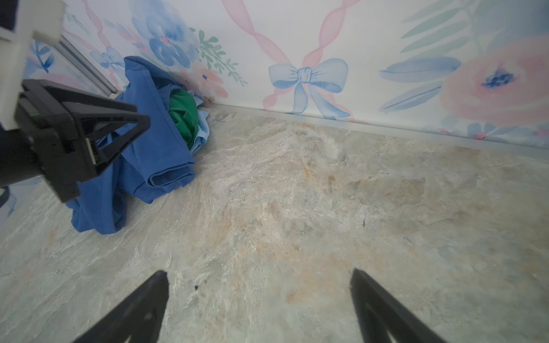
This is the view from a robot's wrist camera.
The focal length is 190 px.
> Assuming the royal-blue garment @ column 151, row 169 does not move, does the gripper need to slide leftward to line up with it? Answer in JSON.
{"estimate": true}
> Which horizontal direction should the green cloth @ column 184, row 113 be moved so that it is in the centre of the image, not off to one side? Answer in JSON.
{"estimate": "right"}
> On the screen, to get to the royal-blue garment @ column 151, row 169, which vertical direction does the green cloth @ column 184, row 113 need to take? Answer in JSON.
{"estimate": "down"}
